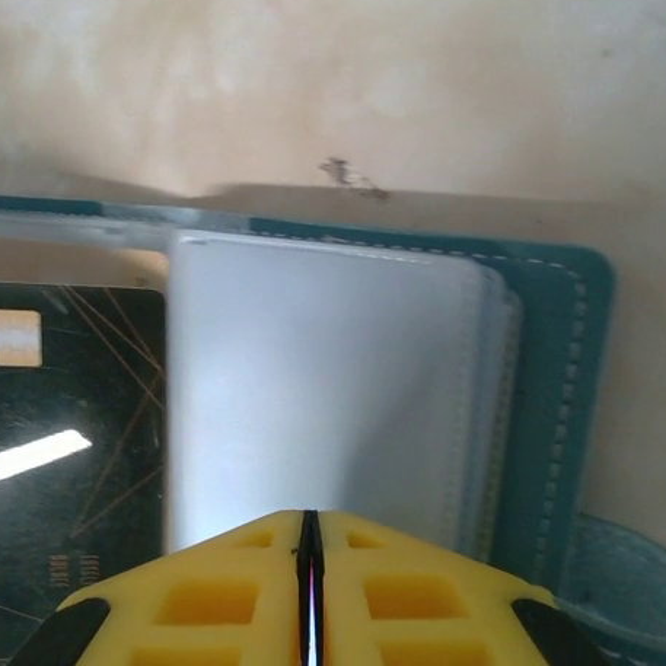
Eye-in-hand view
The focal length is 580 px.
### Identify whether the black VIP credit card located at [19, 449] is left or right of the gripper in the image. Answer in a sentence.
The lateral correction needed for the black VIP credit card located at [19, 449] is to the left.

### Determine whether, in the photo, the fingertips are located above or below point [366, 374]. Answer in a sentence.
In the photo, the fingertips are below point [366, 374].

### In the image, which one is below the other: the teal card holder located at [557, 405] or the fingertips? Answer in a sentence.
The fingertips appear below the teal card holder located at [557, 405] in the image.

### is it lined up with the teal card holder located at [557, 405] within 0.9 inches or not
No

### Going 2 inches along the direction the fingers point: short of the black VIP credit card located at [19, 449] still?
No

